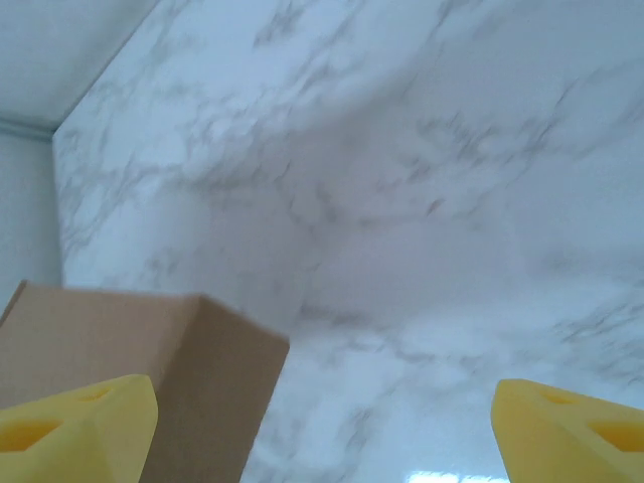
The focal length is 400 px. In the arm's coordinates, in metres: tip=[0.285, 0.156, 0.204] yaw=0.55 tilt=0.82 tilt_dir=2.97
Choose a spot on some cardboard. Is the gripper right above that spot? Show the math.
Cardboard: pixel (213, 364)
Going straight down, the gripper lands at: (522, 321)
Gap right in the picture ≈ -0.065 m
Gap up in the picture ≈ -0.005 m
Picture right, in the arm's axes = (cos(yaw), sin(yaw)) = (cos(0.55), sin(0.55)) = (0.853, 0.523)
Picture up, in the arm's axes = (-sin(yaw), cos(yaw)) = (-0.523, 0.853)
Move = gap right · picture right + gap up · picture up = -0.065 · (0.853, 0.523) + (-0.005) · (-0.523, 0.853) = (-0.053, -0.038) m
Goal = tip + move = (0.285, 0.156) + (-0.053, -0.038) = (0.232, 0.118) m
Distance to move = √((-0.053)² + (-0.038)²) = 0.065 m
Lined up (within 0.02 m)? 0.065 ≥ 0.02, so no
